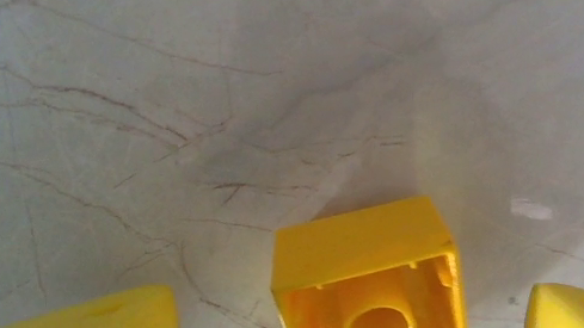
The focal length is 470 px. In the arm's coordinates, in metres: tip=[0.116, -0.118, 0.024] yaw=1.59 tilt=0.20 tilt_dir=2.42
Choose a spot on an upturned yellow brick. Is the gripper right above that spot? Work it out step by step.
Upturned yellow brick: at (373, 322)
Going straight down, the gripper lands at: (351, 308)
Offset right in the image: about 0.003 m
Offset up in the image: about 0.003 m
Image right, in the arm's axes = (cos(yaw), sin(yaw)) = (cos(1.59), sin(1.59)) = (-0.019, 1.000)
Image up, in the arm's axes = (-sin(yaw), cos(yaw)) = (-1.000, -0.019)
Move = offset right * image right + offset up * image up = 0.003 * (-0.019, 1.000) + 0.003 * (-1.000, -0.019) = (-0.003, 0.003) m
New position = tip + move = (0.116, -0.118) + (-0.003, 0.003) = (0.113, -0.115) m
Distance to move = sqrt((-0.003)^2 + 0.003^2) = 0.004 m
Lined up (within 0.02 m)? 0.004 < 0.02, so yes
